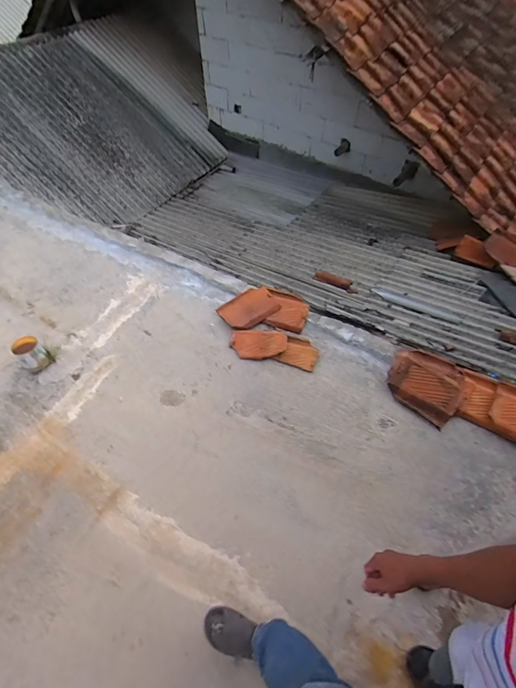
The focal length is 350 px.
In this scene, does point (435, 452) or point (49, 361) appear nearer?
point (435, 452)

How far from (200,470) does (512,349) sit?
1.855 meters

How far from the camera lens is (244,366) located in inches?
66.11

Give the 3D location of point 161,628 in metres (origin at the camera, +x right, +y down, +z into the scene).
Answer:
(-0.308, 0.909, 1.101)

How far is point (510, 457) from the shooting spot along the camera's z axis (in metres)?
1.384

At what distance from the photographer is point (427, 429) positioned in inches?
58.71

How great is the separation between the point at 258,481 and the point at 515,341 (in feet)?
5.617

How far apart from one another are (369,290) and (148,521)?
2038 mm

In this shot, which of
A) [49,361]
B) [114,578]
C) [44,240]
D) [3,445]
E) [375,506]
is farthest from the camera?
[44,240]

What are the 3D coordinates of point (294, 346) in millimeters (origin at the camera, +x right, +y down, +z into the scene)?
(180, 14, 1724)

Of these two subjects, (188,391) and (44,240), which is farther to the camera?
(44,240)

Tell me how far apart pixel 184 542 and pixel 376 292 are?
2007 mm

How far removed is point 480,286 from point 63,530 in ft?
8.778

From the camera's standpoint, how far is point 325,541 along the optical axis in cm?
125.5

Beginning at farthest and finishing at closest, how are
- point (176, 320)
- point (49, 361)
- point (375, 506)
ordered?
point (176, 320), point (49, 361), point (375, 506)

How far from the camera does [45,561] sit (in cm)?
122.5

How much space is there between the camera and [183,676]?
1038 millimetres

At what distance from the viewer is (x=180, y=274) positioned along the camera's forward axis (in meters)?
2.059

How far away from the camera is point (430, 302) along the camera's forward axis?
2.362 m

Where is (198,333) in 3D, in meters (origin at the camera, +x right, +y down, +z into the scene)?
(-0.311, -0.056, 1.819)

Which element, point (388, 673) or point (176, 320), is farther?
point (176, 320)

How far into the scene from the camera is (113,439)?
148.2cm

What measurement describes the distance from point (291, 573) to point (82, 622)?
695mm
